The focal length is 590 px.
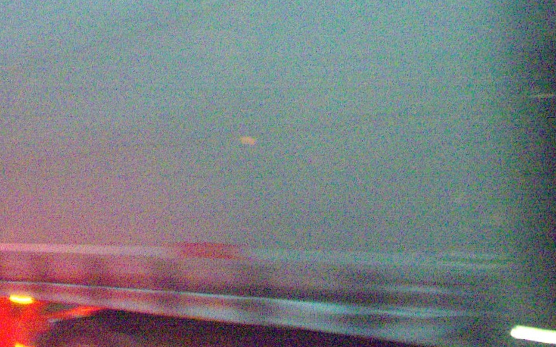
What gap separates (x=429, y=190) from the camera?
2287mm

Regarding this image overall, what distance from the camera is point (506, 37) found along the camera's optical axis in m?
2.18

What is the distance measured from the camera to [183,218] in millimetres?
2869

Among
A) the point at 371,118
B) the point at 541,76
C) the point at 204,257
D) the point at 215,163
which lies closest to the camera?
the point at 541,76

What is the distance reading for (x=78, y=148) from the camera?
3.30 m

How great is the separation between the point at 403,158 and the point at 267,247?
2.30 ft

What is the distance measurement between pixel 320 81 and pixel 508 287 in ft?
3.49

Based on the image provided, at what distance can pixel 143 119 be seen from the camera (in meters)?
3.08

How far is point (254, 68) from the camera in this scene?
273 cm

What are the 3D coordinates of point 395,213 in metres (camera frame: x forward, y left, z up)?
(2.37, -0.44, -0.15)

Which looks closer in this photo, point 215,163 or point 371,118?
point 371,118

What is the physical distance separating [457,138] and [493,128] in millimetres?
120

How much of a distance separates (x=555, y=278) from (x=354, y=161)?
2.65 ft

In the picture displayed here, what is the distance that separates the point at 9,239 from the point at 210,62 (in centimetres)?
178

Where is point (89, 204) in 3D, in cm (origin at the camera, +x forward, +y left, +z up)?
(328, 108, -17)

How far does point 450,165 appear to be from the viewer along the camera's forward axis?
2.27 m

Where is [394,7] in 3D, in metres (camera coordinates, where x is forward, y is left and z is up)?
(2.37, -0.42, 0.60)

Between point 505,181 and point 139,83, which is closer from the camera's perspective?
point 505,181

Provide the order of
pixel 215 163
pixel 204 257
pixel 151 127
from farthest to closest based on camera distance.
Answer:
1. pixel 215 163
2. pixel 151 127
3. pixel 204 257

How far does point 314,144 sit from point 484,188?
0.69 m

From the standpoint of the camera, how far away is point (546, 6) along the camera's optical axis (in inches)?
83.7

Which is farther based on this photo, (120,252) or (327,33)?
(120,252)

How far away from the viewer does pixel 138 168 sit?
3.05 metres
